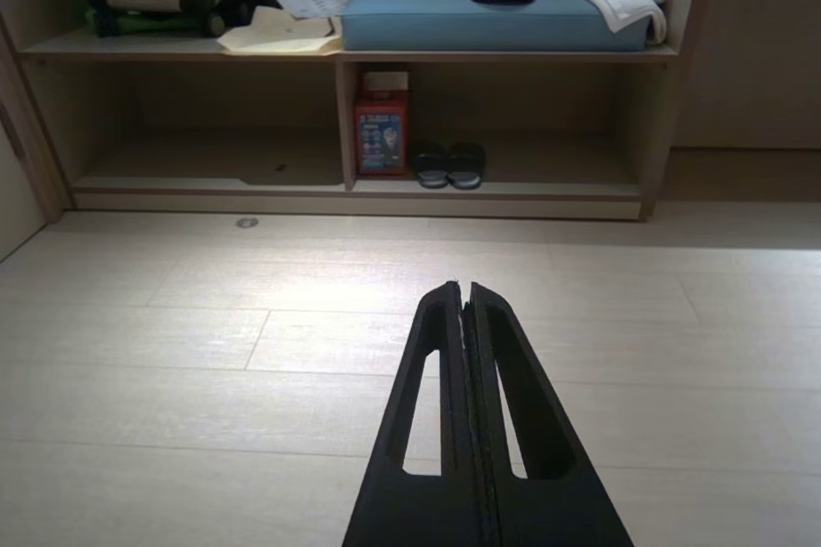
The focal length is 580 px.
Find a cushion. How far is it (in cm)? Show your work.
Position in the image: (388, 25)
Edges: (343, 25), (648, 25)
Span in the image = 648 - 343 = 305 px
Real span ≈ 70.4 cm
Depth = focal length × real span / span in the image = 580 × 70.4 / 305 = 133.9 cm
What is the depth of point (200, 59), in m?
1.388
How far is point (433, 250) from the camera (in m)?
1.480
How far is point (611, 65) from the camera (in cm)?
179.7
